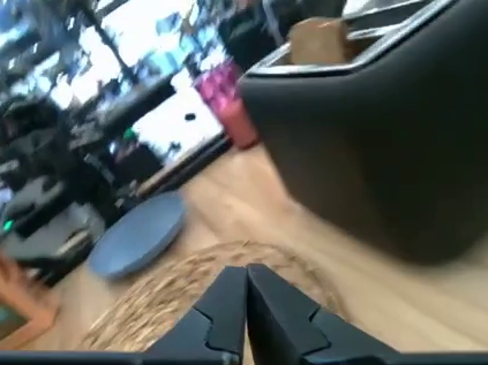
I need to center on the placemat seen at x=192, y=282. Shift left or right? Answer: left
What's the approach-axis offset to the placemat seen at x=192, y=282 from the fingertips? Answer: 30.5 centimetres
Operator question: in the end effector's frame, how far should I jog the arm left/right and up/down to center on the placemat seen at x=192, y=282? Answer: 4.0 centimetres to the left / 19.0 centimetres down
